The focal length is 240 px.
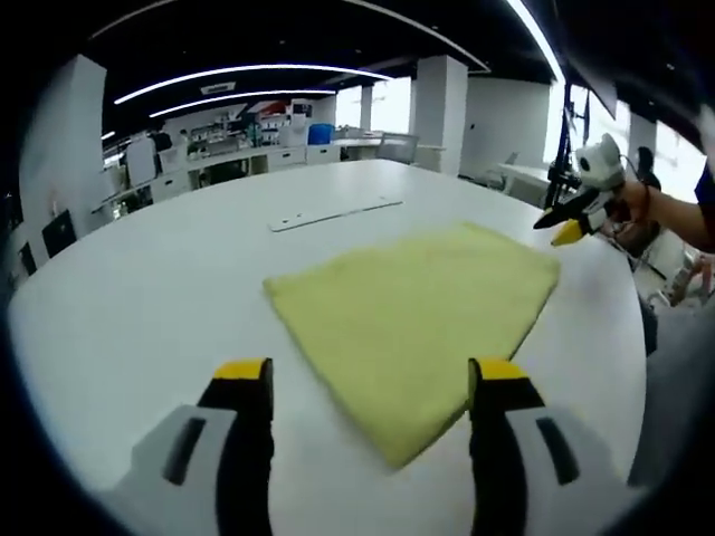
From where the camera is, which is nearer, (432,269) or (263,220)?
(432,269)

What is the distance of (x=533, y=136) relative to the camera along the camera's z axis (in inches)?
128.28

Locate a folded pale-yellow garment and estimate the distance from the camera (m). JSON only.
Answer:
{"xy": [411, 315], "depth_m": 0.216}

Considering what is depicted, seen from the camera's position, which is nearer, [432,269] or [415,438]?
[415,438]

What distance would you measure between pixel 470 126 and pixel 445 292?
5496mm

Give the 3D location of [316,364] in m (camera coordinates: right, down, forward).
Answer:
(-0.039, 0.079, 0.165)

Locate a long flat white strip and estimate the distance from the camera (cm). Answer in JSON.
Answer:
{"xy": [334, 212], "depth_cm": 45.1}

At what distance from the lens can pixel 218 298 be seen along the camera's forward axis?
0.23 m

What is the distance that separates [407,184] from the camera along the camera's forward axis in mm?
688

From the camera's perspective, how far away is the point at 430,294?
0.800ft

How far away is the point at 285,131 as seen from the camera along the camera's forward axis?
6.940 ft

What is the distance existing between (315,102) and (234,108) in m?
2.48

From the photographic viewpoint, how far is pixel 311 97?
573.3cm

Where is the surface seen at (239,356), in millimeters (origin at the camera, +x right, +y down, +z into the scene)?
(-110, 82, 169)

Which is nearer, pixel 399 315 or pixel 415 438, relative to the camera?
pixel 415 438

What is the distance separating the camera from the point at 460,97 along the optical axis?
357.7 cm

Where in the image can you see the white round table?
(134, 290)

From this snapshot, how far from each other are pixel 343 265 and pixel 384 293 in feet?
0.23

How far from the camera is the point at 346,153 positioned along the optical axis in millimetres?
3128

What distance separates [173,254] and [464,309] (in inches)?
17.71
